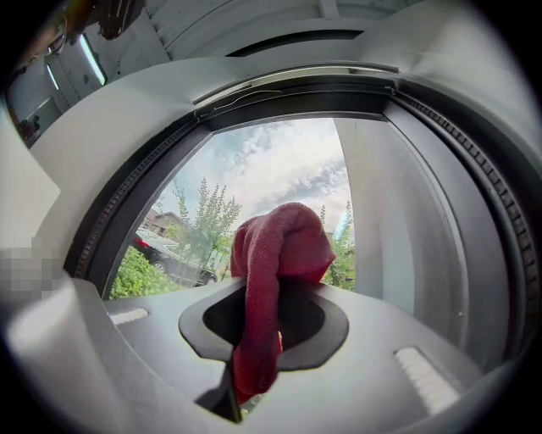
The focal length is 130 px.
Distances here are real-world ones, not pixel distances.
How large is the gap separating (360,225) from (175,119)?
1.098 meters

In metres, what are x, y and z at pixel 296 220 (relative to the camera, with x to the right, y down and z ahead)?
(0.017, 0.004, 0.083)

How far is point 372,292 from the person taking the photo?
414 mm

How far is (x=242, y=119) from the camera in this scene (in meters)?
0.393

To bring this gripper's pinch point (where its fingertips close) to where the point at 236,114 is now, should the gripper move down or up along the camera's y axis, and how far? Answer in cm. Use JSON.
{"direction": "up", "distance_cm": 39.9}

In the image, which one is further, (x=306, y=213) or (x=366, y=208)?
(x=366, y=208)

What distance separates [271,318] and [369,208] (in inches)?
29.76

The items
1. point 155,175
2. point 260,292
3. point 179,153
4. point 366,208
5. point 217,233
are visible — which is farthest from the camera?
point 217,233

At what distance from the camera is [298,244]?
0.082 m

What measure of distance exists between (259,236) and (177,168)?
1.543ft

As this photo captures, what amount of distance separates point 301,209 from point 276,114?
424 millimetres

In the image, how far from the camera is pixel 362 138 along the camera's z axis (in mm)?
663

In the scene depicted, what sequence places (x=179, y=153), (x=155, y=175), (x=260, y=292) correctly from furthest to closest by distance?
(x=179, y=153), (x=155, y=175), (x=260, y=292)

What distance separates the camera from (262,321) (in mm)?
68

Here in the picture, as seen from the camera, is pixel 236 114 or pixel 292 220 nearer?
pixel 292 220

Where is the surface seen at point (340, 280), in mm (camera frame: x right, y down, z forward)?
(1060, 990, 1664)

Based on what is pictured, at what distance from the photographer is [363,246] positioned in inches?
24.95

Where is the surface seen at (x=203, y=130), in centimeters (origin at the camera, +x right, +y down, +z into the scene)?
(-27.0, -34.5, 42.9)

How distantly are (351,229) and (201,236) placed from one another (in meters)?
3.310

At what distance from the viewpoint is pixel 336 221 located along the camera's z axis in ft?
6.843

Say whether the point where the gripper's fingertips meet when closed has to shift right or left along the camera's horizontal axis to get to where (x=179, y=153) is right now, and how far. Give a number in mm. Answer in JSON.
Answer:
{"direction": "left", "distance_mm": 303}

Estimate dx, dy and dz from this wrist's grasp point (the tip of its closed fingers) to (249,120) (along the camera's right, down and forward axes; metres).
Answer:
(-0.068, -0.392, 0.290)

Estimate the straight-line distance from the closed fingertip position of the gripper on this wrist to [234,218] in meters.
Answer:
3.089

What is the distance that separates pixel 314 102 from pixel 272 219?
0.407m

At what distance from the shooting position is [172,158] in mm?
339

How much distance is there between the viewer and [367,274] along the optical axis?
0.516m

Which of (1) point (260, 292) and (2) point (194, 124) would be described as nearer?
(1) point (260, 292)
